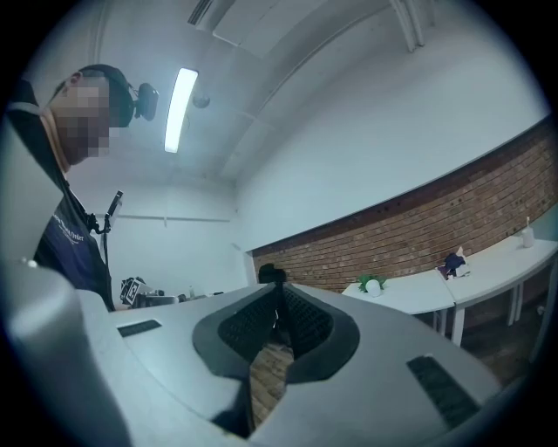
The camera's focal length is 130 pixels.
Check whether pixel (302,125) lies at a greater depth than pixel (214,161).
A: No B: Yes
A

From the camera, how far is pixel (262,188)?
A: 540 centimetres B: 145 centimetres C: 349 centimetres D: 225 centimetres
D

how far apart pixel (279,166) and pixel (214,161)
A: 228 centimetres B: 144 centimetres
B

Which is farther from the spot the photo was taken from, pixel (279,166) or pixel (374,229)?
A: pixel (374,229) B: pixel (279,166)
B

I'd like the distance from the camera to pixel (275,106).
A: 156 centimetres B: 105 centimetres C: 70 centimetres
A

